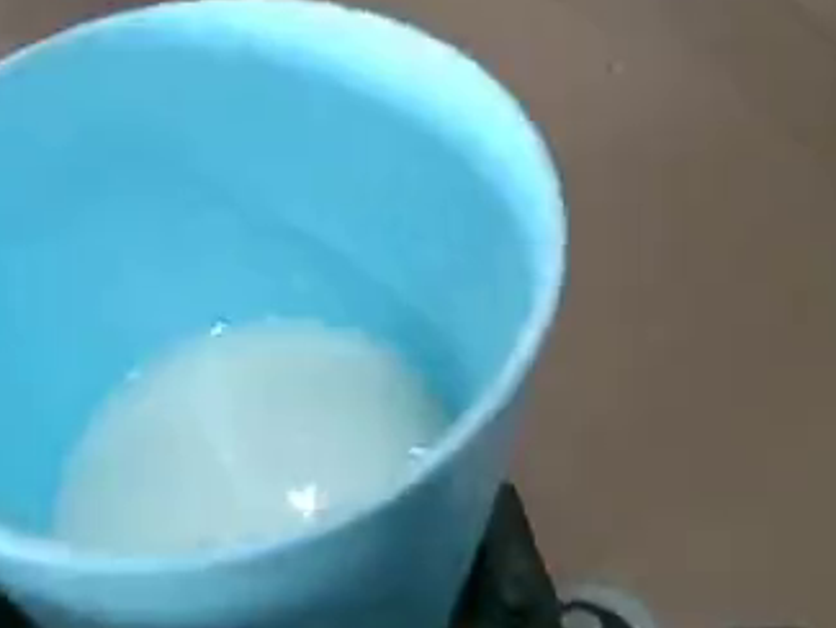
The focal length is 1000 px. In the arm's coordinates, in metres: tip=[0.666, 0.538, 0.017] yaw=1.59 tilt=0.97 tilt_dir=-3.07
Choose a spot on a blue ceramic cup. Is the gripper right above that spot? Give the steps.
Blue ceramic cup: pixel (250, 577)
Where the gripper would land: (272, 515)
Offset right in the image ≈ 0.008 m (as if seen from straight overhead; perspective puts the point's pixel left of the landing spot)
Offset up in the image ≈ -0.043 m
Image right, in the arm's axes = (cos(yaw), sin(yaw)) = (cos(1.59), sin(1.59)) = (-0.019, 1.000)
Image up, in the arm's axes = (-sin(yaw), cos(yaw)) = (-1.000, -0.019)
Move = offset right × image right + offset up × image up = 0.008 × (-0.019, 1.000) + (-0.043) × (-1.000, -0.019) = (0.043, 0.009) m
Target = tip + move = (0.666, 0.538) + (0.043, 0.009) = (0.709, 0.547) m
Distance to move = √(0.043² + 0.009²) = 0.044 m
Lined up (within 0.02 m)? 0.044 ≥ 0.02, so no
